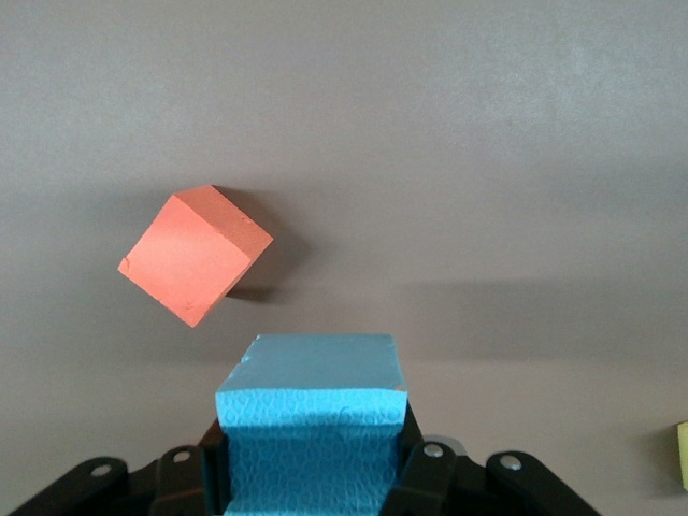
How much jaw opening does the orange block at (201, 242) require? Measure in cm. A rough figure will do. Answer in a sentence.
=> The width across the orange block at (201, 242) works out to 6 centimeters.
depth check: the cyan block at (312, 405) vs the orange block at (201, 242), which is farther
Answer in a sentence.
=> Depth comparison of the cyan block at (312, 405) and the orange block at (201, 242): the farther is the orange block.
